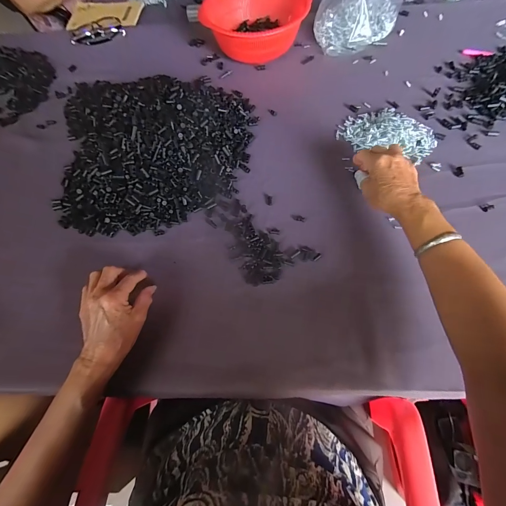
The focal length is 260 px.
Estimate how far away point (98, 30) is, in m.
0.709
